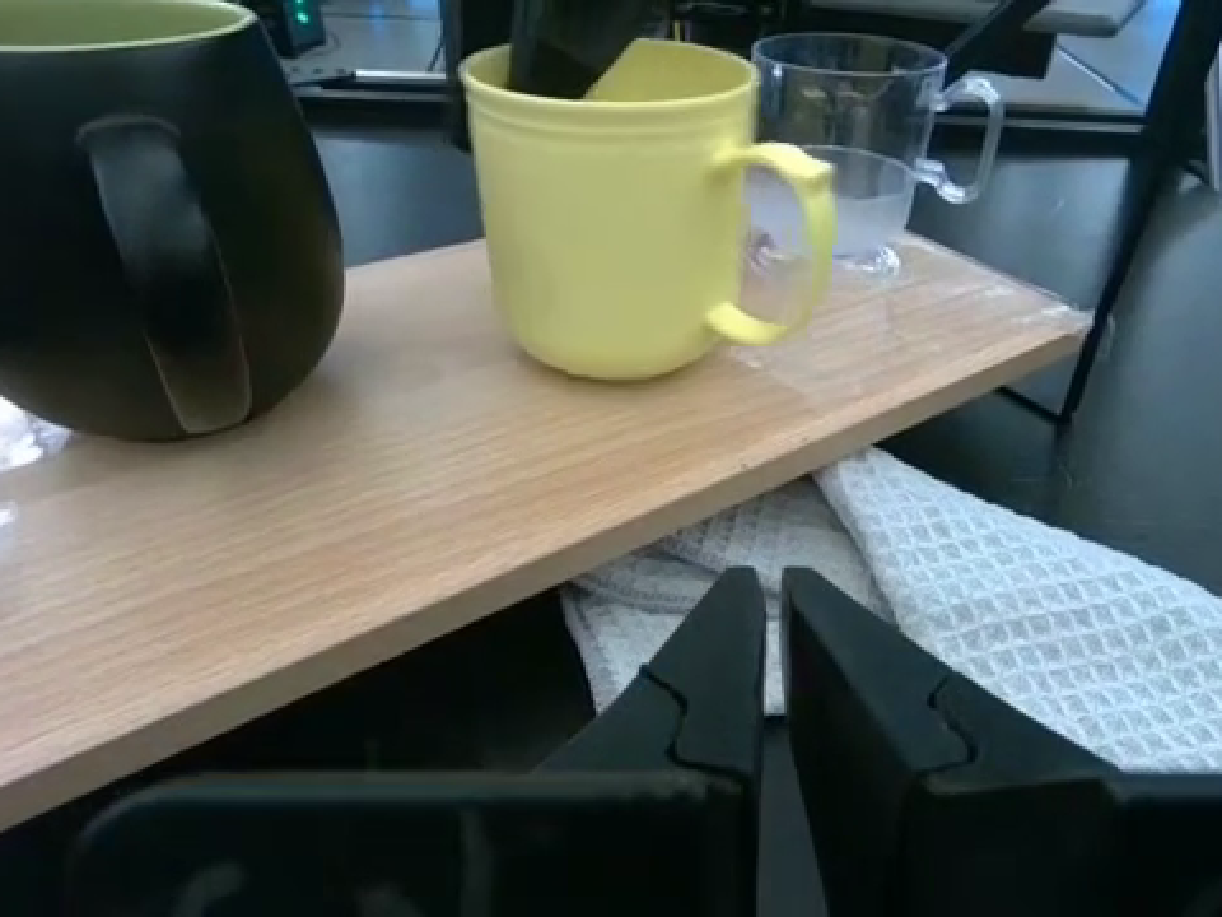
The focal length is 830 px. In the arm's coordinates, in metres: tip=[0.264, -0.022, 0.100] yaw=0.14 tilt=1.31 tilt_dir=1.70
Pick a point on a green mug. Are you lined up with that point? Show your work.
Green mug: pixel (92, 217)
Going straight down, the gripper lands at: (735, 876)
Offset right in the image ≈ -0.149 m
Offset up in the image ≈ 0.107 m
Image right, in the arm's axes = (cos(yaw), sin(yaw)) = (cos(0.14), sin(0.14)) = (0.990, 0.140)
Image up, in the arm's axes = (-sin(yaw), cos(yaw)) = (-0.140, 0.990)
Move = offset right × image right + offset up × image up = -0.149 × (0.990, 0.140) + 0.107 × (-0.140, 0.990) = (-0.162, 0.085) m
Target = tip + move = (0.264, -0.022) + (-0.162, 0.085) = (0.102, 0.063) m
Distance to move = √((-0.162)² + 0.085²) = 0.183 m
Lined up (within 0.02 m)? 0.183 ≥ 0.02, so no
